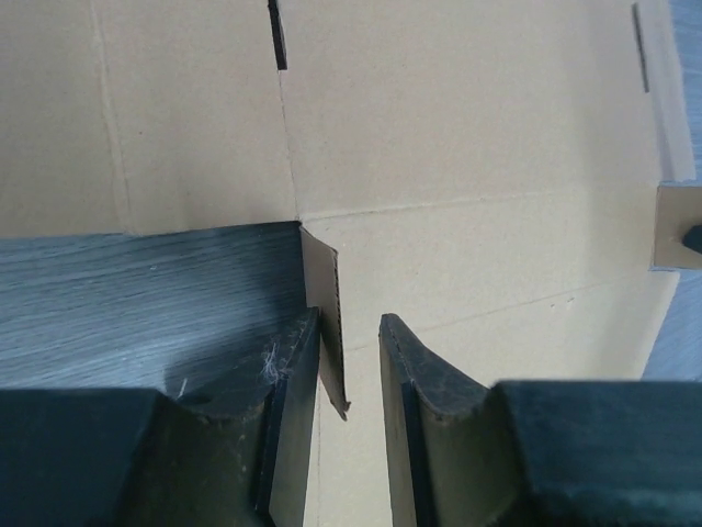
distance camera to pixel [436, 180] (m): 0.258
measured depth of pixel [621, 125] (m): 0.351
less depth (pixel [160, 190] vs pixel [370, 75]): pixel [160, 190]
